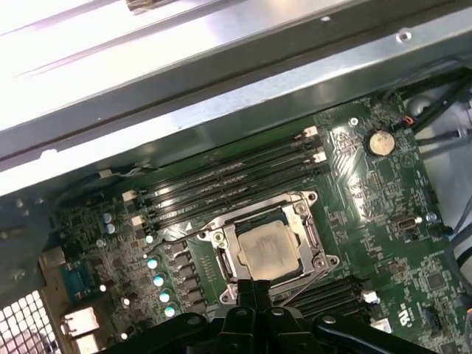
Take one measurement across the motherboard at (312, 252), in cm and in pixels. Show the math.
Real span ~ 28.3 cm
Edge pixels: (96, 311), (440, 218)
Span in pixels = sqrt((440 - 96)**2 + (311 - 218)**2) = 356 px
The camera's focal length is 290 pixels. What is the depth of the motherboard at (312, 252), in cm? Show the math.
Depth = focal length * real span / span in pixels = 290 * 28.3 / 356 = 23.1 cm
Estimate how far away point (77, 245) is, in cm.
23.7
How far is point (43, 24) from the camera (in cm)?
26.1
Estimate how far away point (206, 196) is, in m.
0.238
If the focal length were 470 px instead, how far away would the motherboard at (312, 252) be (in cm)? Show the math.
Depth = focal length * real span / span in pixels = 470 * 28.3 / 356 = 37.4 cm
